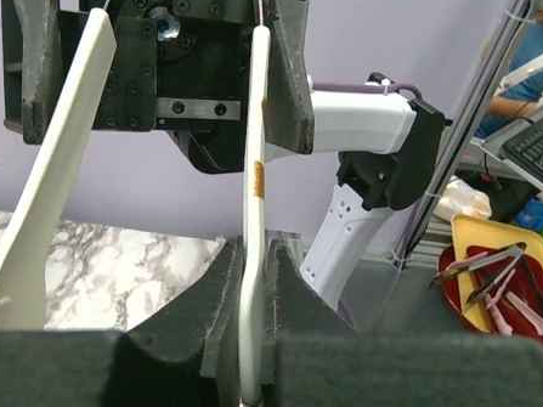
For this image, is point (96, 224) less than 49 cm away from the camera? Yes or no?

no

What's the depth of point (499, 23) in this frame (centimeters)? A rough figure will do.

Maybe 72 cm.

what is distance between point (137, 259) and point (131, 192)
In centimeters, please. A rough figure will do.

About 13 cm apart.

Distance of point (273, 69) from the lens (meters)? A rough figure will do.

0.20 m from the camera.

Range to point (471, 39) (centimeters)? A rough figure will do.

The depth is 75 cm.

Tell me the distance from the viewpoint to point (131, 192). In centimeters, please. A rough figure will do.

About 90 cm from the camera.

